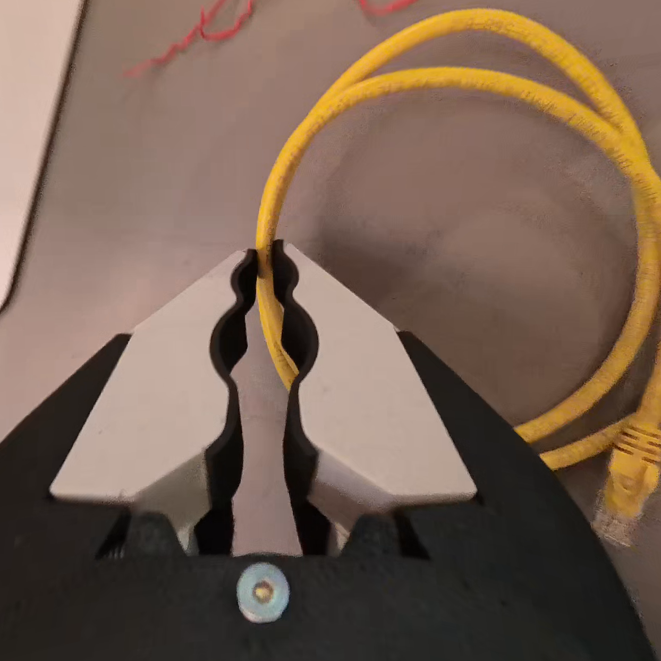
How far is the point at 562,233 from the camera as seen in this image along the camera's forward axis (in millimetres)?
167

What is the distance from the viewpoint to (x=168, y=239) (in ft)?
0.580

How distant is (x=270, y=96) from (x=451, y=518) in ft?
0.539

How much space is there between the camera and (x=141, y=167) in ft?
0.570

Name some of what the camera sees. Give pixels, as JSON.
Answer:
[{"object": "thin red wire tie", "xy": [253, 6]}, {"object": "coiled yellow ethernet cord", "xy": [584, 111]}]

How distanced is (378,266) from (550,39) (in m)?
0.092

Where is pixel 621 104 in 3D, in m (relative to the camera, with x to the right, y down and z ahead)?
(0.092, -0.075, 0.150)

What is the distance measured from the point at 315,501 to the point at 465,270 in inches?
4.72

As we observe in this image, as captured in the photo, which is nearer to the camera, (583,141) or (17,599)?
(17,599)

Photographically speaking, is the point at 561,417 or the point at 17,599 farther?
the point at 561,417

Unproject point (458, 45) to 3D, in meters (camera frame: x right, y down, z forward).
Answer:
(0.046, -0.107, 0.161)

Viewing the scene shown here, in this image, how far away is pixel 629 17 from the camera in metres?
0.157

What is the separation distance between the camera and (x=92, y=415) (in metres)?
0.071

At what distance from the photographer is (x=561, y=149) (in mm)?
164

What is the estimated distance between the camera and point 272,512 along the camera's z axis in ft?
0.614

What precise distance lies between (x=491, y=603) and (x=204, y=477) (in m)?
0.041

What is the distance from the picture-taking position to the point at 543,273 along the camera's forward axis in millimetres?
169
